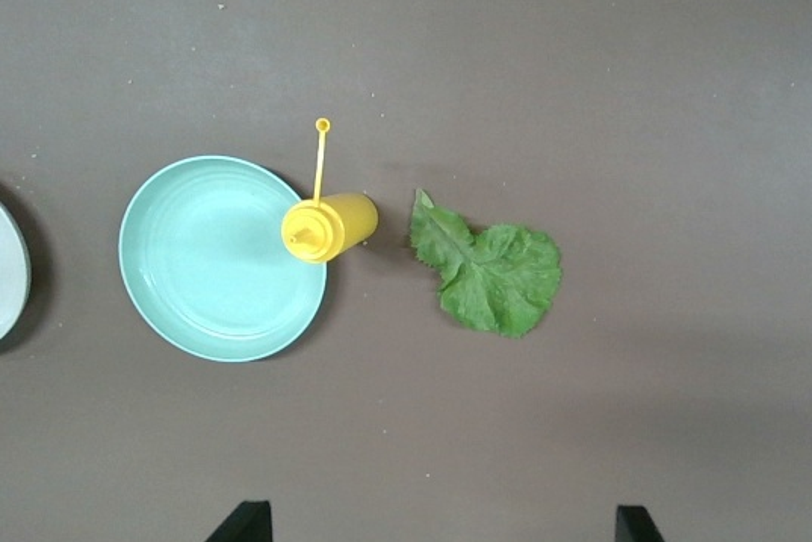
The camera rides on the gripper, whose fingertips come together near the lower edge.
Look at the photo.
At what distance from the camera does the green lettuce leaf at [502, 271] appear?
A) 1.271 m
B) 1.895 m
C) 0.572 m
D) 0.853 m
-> C)
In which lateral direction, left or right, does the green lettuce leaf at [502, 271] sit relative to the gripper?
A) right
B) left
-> A)
